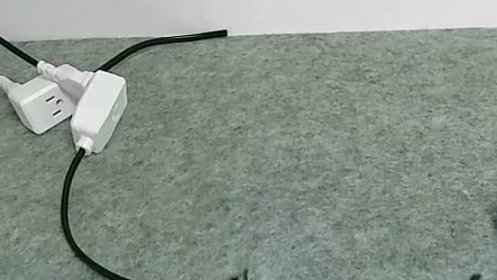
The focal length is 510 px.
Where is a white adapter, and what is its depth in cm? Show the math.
Position in the image: (40, 104)
Edge pixels: (15, 109), (56, 83)
Span in pixels = sqrt((56 - 15)^2 + (109 - 83)^2) = 49 px
True span ≈ 3.1 cm
Distance = focal length * true span / span in pixels = 510 * 3.1 / 49 = 32.3 cm
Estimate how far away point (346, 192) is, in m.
0.296
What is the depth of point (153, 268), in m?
0.271
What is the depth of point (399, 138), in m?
0.323
